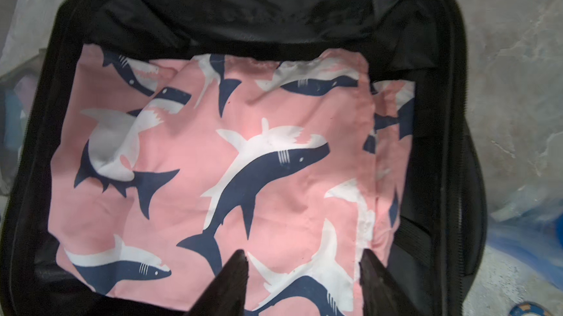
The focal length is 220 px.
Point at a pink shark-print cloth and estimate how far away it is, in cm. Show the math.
Position in the image: (215, 154)
Edge pixels: (51, 173), (403, 187)
Apparent size = √((403 − 51)² + (187 − 173)²) = 352 px
Physical size ≈ 32.3 cm
Depth = focal length × physical size / apparent size = 220 × 32.3 / 352 = 20.2 cm
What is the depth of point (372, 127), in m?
0.174
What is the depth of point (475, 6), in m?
0.260
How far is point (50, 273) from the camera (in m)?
0.214
